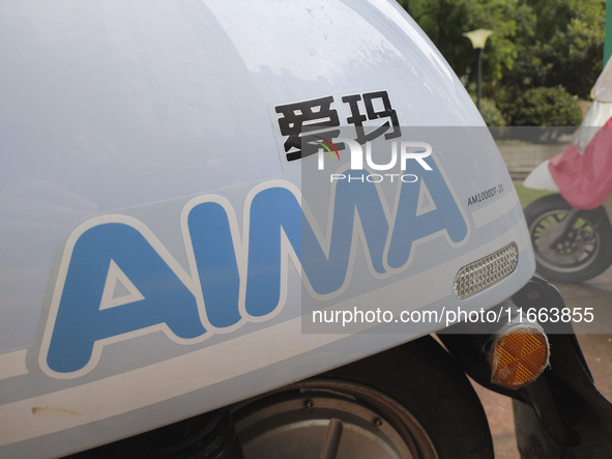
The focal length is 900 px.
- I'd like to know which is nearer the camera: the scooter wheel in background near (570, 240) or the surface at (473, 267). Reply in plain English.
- Depth-wise, of the scooter wheel in background near (570, 240) and the surface at (473, 267), the nearer is the surface at (473, 267).
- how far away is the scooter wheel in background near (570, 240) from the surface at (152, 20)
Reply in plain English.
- The surface at (152, 20) and the scooter wheel in background near (570, 240) sit about 7.9 ft from each other.
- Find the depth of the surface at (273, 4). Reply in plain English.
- Looking through the camera, the surface at (273, 4) is about 5.5 ft away.
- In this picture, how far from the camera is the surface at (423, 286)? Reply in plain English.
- In camera coordinates, the surface at (423, 286) has a depth of 5.6 ft.
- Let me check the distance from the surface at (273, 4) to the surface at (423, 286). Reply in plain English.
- The surface at (273, 4) and the surface at (423, 286) sit about 2.0 ft from each other.
